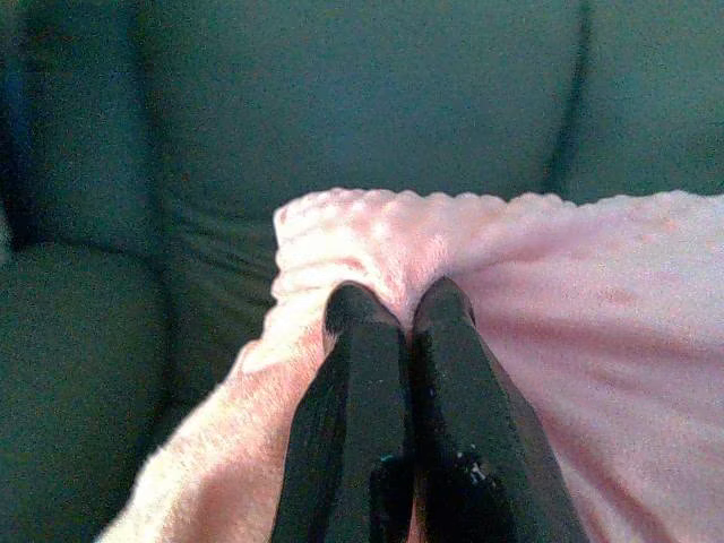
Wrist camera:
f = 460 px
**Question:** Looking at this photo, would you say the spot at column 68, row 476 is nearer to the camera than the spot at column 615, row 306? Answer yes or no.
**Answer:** no

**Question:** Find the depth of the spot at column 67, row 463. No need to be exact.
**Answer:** 14 inches

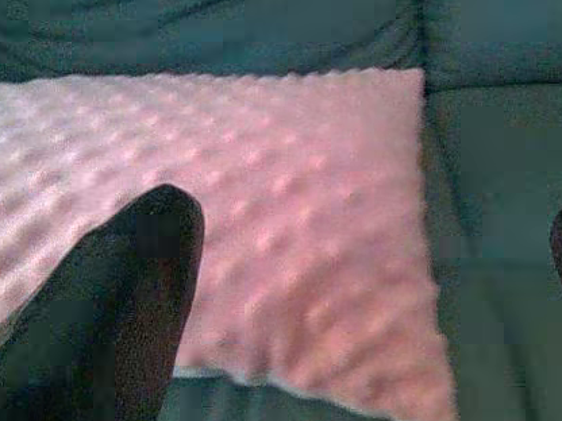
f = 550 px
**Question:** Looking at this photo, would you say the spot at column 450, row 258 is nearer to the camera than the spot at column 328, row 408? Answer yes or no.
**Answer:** no

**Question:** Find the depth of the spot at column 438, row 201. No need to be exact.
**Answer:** 15 inches

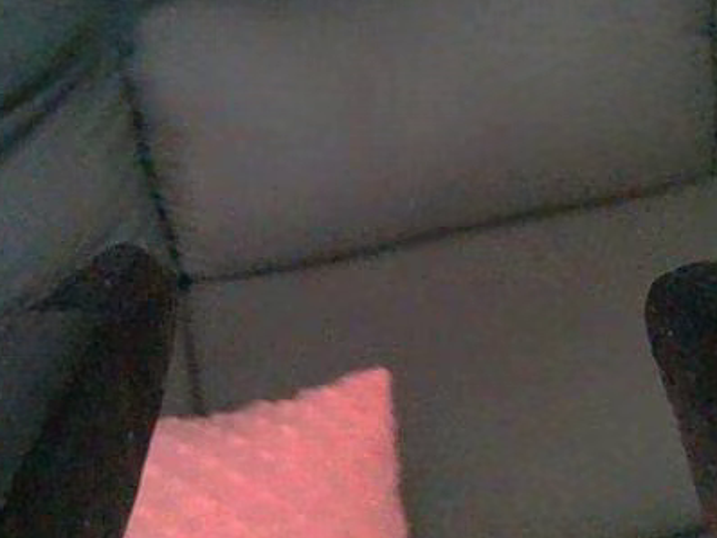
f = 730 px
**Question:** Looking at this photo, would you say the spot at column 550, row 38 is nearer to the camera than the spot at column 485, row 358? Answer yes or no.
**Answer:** no

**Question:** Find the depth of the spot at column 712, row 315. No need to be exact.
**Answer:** 3 inches

